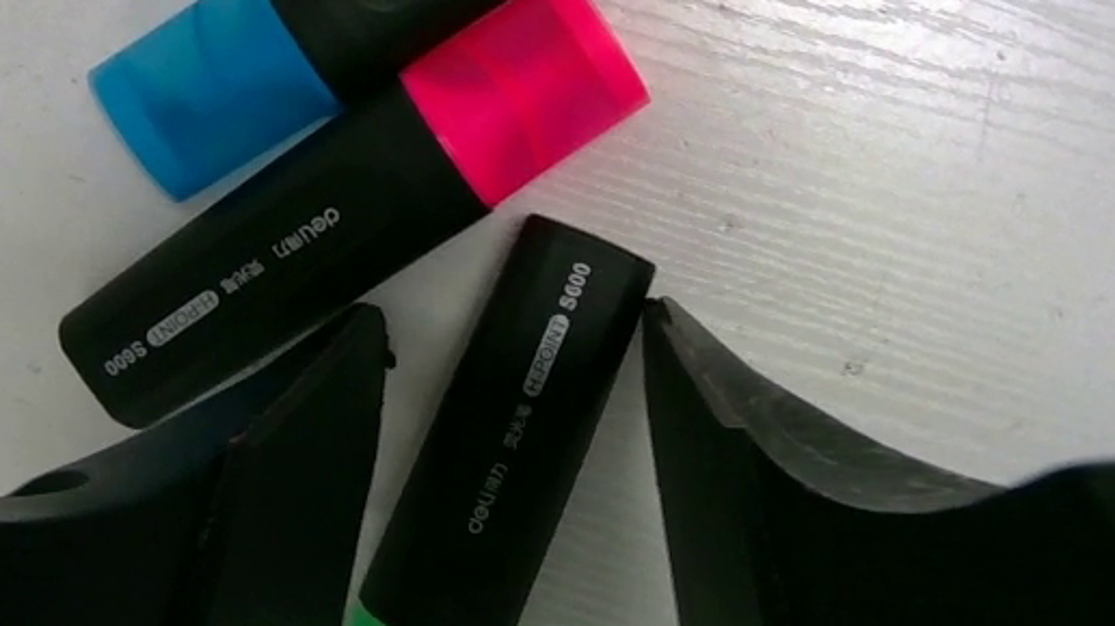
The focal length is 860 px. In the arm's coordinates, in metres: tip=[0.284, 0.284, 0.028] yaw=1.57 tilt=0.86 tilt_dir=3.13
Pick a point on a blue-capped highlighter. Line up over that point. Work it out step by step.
Blue-capped highlighter: pixel (346, 3)
Spot straight below the gripper: (514, 319)
Offset right in the image ≈ -0.025 m
Offset up in the image ≈ 0.051 m
Image right, in the arm's axes = (cos(yaw), sin(yaw)) = (cos(1.57), sin(1.57)) = (0.001, 1.000)
Image up, in the arm's axes = (-sin(yaw), cos(yaw)) = (-1.000, 0.001)
Move = offset right · image right + offset up · image up = -0.025 · (0.001, 1.000) + 0.051 · (-1.000, 0.001) = (-0.051, -0.025) m
Target = tip + move = (0.284, 0.284) + (-0.051, -0.025) = (0.233, 0.259) m
Length of the move = √((-0.051)² + (-0.025)²) = 0.057 m
Lined up before the move (within 0.02 m)? 0.057 ≥ 0.02, so no
